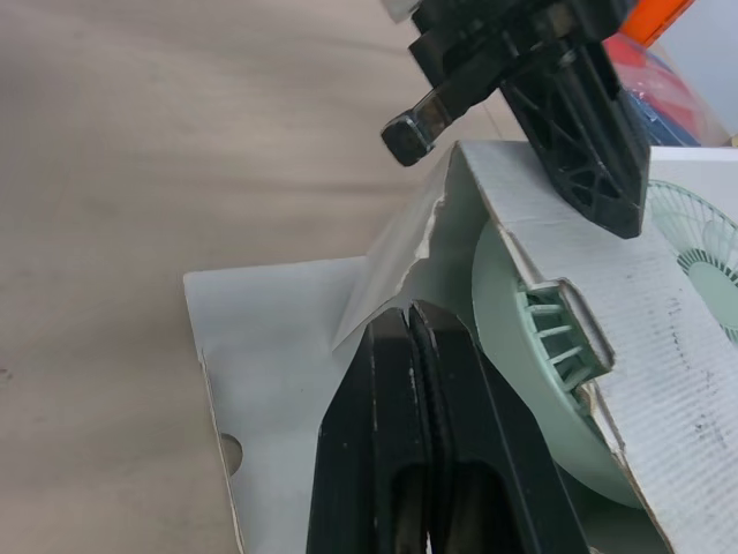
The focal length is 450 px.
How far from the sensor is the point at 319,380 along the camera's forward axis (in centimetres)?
18.1

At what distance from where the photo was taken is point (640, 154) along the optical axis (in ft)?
0.456

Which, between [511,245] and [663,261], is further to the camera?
[663,261]

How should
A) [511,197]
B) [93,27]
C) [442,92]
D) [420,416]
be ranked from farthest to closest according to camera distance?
[93,27] > [511,197] > [442,92] > [420,416]

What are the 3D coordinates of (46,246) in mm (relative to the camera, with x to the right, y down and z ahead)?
(-120, -12, 166)

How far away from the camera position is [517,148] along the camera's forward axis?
0.163 meters

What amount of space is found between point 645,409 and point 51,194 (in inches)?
8.63

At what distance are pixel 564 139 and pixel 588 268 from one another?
0.042 m

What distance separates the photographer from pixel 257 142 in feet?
0.765

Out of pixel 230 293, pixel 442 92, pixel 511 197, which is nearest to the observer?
pixel 442 92

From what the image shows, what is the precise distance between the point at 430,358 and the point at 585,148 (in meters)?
0.103

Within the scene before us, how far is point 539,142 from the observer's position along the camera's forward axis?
15.0cm

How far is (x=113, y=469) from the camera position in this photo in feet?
0.464

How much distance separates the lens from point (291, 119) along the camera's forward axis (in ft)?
0.828

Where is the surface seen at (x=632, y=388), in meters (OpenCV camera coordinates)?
(0.073, 0.030, 0.124)

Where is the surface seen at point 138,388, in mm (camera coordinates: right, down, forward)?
(-80, 38, 155)

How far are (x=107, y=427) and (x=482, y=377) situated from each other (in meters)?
0.133

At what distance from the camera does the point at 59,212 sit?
17.4 centimetres

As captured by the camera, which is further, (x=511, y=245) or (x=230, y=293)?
(x=230, y=293)

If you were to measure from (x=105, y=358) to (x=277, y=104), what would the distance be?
0.165 m

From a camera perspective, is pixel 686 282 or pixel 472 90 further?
pixel 686 282

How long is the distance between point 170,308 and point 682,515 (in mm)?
171

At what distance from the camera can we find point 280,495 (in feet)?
0.509
